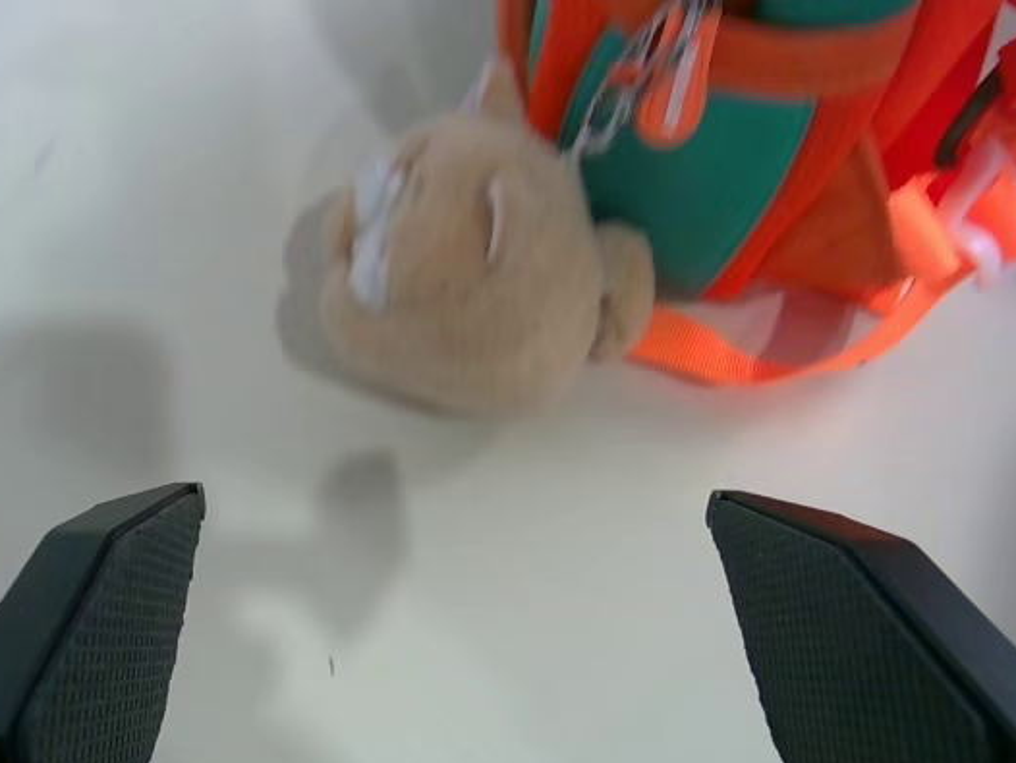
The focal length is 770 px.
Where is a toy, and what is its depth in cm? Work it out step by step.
Position in the image: (452, 271)
Opposite edges: (385, 158), (565, 390)
Apparent span = sqrt((565 - 385)^2 + (390 - 158)^2) = 294 px
Physical span: about 6.7 cm
Depth = focal length * physical span / apparent span = 770 * 6.7 / 294 = 17.5 cm
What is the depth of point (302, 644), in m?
0.17
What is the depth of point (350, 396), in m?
0.19
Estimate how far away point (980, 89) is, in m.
0.17
